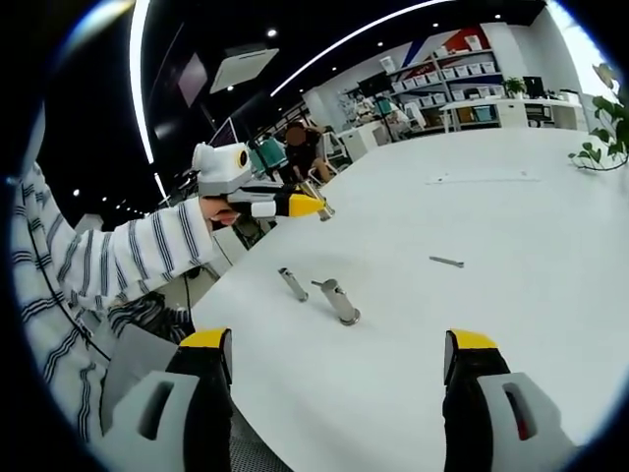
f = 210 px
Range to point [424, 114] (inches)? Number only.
150

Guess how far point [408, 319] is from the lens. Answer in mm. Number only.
211

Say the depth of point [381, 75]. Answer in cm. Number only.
270

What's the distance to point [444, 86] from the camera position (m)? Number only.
3.03

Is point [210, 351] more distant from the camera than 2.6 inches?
Yes.

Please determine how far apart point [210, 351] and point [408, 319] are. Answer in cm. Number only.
20

